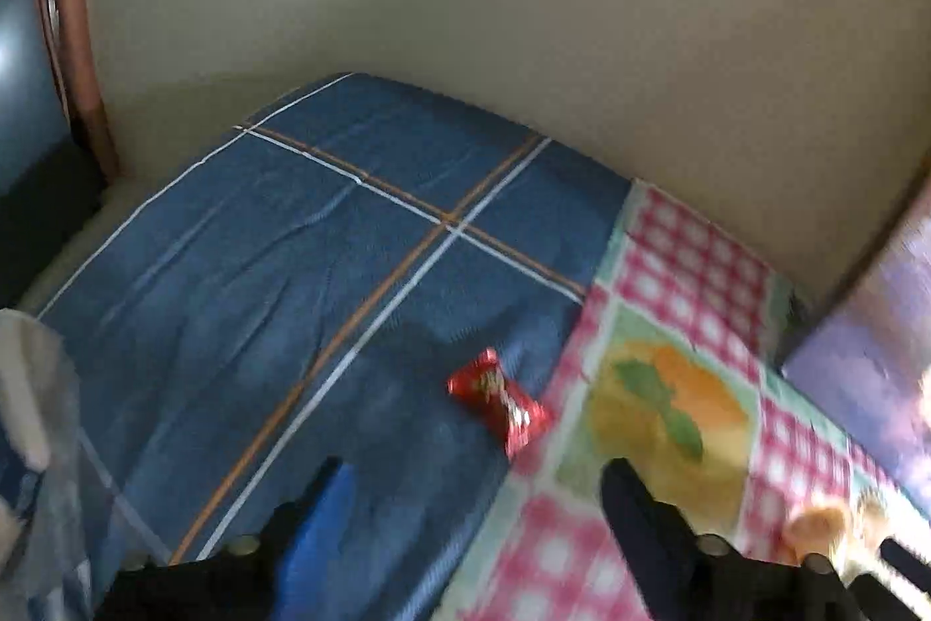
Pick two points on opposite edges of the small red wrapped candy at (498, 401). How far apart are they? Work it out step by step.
Real span: about 4.3 cm
Endpoints: (465, 365), (531, 438)
Span in pixels = sqrt((531 - 465)^2 + (438 - 365)^2) = 98 px
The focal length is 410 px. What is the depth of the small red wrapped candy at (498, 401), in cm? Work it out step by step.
Distance from the camera = focal length * real span / span in pixels = 410 * 4.3 / 98 = 18.0 cm
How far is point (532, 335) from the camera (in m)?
0.203
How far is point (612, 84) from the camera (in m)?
0.248
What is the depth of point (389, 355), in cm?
18.4
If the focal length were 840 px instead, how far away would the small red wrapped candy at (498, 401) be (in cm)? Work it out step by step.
Distance from the camera = focal length * real span / span in pixels = 840 * 4.3 / 98 = 36.9 cm
